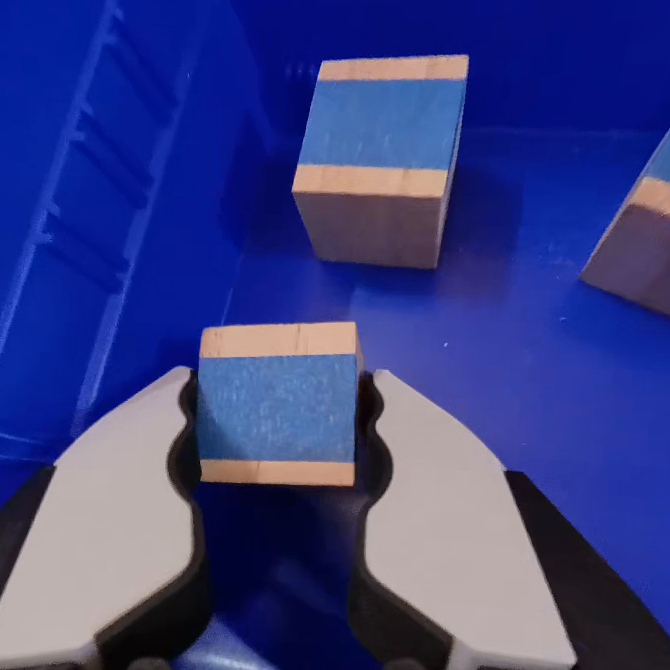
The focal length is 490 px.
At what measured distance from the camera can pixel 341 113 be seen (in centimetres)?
14.2

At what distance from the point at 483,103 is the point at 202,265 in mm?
100

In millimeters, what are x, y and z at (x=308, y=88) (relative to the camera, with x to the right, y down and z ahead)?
(-11, -78, 177)

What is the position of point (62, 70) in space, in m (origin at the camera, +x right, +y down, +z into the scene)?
(-0.056, -0.052, 0.104)

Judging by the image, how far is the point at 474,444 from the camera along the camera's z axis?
9.9 cm

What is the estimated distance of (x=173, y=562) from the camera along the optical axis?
67 millimetres

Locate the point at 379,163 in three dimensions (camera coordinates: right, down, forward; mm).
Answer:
(10, -41, 135)

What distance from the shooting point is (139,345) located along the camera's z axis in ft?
0.43

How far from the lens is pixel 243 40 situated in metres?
0.17

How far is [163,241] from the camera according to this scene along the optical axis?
137mm

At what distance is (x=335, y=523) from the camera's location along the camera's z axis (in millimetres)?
142

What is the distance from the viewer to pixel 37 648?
0.05 meters

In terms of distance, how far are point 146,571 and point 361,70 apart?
134 millimetres

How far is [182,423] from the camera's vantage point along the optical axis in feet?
0.32
